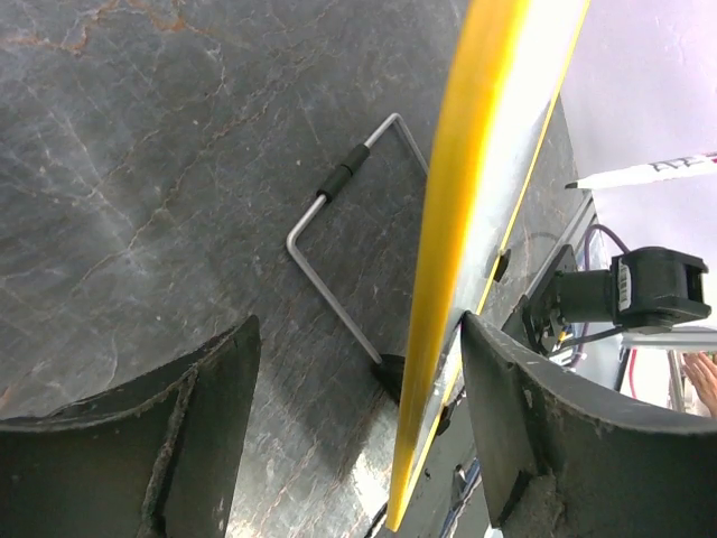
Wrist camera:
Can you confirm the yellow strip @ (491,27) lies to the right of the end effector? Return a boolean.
True

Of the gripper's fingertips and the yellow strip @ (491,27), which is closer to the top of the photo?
The yellow strip @ (491,27).

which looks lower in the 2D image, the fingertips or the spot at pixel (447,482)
The spot at pixel (447,482).

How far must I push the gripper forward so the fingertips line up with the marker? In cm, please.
10.9 cm.

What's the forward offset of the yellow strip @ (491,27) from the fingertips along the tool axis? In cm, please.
0.5 cm.

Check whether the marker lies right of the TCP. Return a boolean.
True

